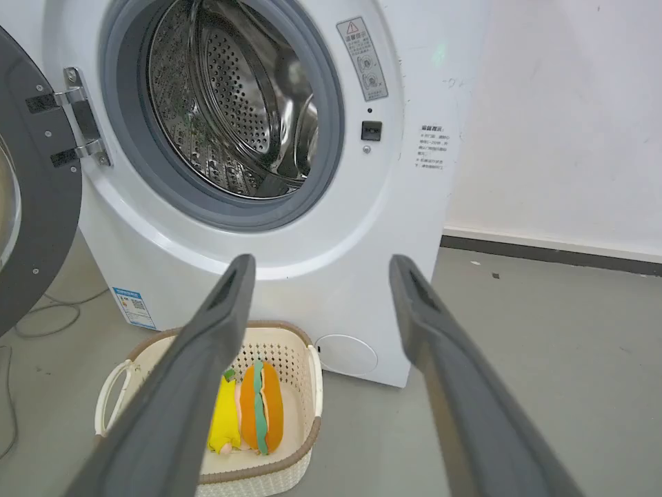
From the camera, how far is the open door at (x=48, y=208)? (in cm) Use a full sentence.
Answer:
The image puts the open door at (x=48, y=208) at a depth of 43.6cm.
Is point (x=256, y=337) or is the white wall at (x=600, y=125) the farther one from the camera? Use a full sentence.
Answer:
Comparing how far point (x=256, y=337) and the white wall at (x=600, y=125) are from the camera, the farther is the white wall at (x=600, y=125).
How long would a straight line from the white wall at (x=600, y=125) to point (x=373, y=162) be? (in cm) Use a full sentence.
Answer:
The straight-line distance between the white wall at (x=600, y=125) and point (x=373, y=162) is 66.2cm.
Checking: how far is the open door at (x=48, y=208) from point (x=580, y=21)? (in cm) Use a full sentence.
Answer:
Taking depth into account, the open door at (x=48, y=208) and point (x=580, y=21) are 98.5cm apart.
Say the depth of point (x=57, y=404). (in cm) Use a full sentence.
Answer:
Along the camera's viewing axis, point (x=57, y=404) is 61.3cm out.
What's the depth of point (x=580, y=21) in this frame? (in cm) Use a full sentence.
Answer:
From the lens, point (x=580, y=21) is about 65.2cm away.
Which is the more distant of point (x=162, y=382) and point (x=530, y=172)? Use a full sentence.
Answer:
For point (x=162, y=382) versus point (x=530, y=172), the deeper object is point (x=530, y=172).
